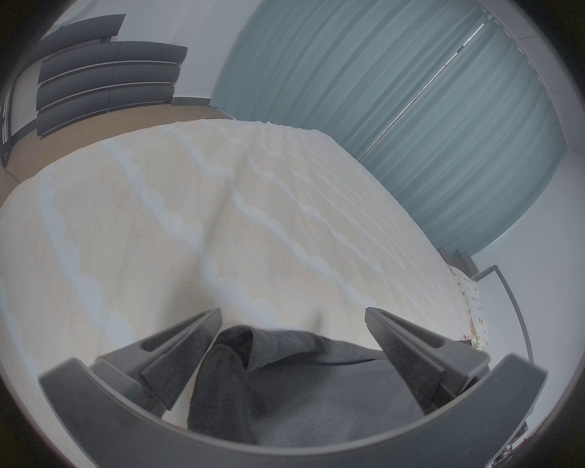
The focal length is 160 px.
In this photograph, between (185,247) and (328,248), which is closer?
(185,247)

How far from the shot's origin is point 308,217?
212 mm

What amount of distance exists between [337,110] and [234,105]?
1.114m

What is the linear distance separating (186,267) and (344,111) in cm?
151.2

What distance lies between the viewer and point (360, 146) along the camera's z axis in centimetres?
116.9

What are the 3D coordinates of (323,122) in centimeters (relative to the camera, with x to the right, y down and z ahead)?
(26.9, -97.0, 118.8)

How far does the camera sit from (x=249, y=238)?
0.460 ft

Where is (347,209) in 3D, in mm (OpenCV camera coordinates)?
(113, -49, 309)

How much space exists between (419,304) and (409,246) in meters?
0.253

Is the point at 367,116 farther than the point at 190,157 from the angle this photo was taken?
Yes

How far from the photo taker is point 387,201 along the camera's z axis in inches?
27.62

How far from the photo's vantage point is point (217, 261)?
11.0cm

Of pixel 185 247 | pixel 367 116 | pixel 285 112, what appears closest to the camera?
pixel 185 247

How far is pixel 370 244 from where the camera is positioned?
0.269 m

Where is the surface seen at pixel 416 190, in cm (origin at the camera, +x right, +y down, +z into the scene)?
(109.3, -38.4, 114.5)

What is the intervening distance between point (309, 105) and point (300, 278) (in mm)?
1546

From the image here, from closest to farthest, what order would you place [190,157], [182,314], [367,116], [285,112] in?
[182,314] → [190,157] → [367,116] → [285,112]

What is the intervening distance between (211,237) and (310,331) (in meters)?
0.109

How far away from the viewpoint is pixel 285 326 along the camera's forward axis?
108 mm

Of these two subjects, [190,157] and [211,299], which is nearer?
[211,299]

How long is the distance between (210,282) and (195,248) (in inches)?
1.08

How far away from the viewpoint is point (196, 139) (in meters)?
0.169

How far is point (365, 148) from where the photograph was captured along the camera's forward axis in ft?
3.803
